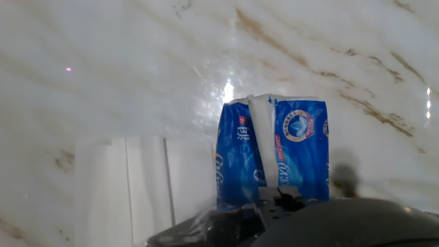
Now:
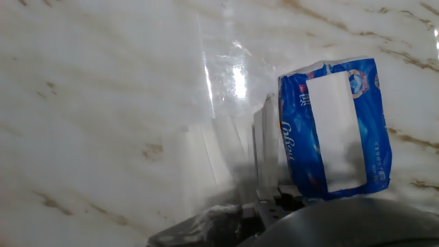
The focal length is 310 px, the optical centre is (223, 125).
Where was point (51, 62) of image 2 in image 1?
out of view
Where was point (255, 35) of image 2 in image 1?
[207, 54]
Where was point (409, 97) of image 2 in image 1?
[364, 152]
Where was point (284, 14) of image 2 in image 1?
[242, 37]
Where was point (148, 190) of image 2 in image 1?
[53, 204]
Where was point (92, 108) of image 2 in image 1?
[12, 100]
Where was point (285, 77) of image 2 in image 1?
[226, 104]
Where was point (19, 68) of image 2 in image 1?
out of view
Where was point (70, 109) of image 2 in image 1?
out of view
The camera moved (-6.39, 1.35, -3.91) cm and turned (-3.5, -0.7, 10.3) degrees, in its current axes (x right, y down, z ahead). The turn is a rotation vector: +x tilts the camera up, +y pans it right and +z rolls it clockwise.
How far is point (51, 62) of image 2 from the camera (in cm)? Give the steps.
In image 1: out of view, so can't triangulate
Depth ≈ 35.9 cm
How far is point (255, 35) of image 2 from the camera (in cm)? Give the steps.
In image 1: (207, 54)
Lens distortion: small
With the camera's turn undone = (207, 54) rotated by (3.5, 0.7, -10.3) degrees = (196, 38)
Shift in x = 196 − 255 = -59 px
Pixels from centre = 196 − 223 = -27 px
Depth = (focal length × move right − pixels from centre × move ahead) ÷ shift = (310 × (-6.39) − (-27) × (-3.91)) ÷ (-59) = (-1980.9 − 105.57) ÷ (-59) = -2086.47 ÷ (-59) = 35.4 cm
